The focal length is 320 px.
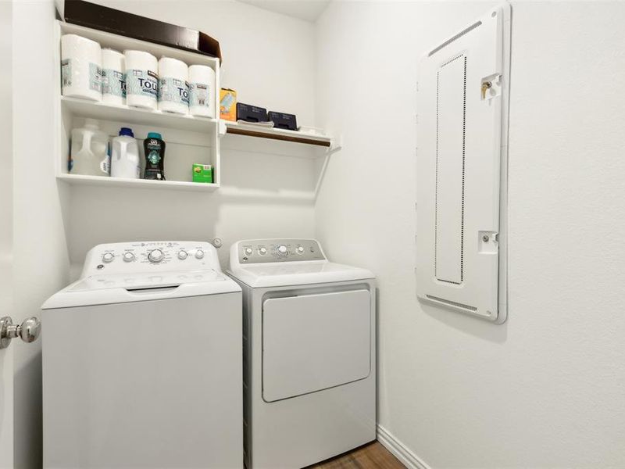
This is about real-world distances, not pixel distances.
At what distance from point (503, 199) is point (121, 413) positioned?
1.57 m

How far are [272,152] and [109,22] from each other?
1.09 metres

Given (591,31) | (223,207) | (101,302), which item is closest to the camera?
(591,31)

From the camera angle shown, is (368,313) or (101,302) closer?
(101,302)

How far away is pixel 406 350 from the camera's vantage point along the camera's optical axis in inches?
60.4

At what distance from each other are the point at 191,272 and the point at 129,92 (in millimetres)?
939

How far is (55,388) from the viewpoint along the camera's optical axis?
1.11 meters

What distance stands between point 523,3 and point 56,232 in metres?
2.06

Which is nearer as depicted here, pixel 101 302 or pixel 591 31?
pixel 591 31

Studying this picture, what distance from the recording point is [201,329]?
130 cm

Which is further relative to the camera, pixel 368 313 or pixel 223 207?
pixel 223 207

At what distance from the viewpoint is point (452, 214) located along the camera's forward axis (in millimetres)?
1248

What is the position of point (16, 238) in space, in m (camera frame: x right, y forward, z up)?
(-0.97, 1.06, -0.01)

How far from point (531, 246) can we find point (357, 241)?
988 mm

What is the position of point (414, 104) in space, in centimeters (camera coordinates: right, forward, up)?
(47, 146, 60)

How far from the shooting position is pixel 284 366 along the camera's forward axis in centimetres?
146

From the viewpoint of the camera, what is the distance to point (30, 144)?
1197 mm

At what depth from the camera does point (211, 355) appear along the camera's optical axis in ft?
4.31

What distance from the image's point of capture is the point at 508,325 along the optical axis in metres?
1.07

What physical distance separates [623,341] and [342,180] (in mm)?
1510

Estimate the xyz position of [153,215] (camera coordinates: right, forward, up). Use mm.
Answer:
(-965, 1951, 116)

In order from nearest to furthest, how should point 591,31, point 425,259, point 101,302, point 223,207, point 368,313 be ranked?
1. point 591,31
2. point 101,302
3. point 425,259
4. point 368,313
5. point 223,207

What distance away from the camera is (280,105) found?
90.4 inches
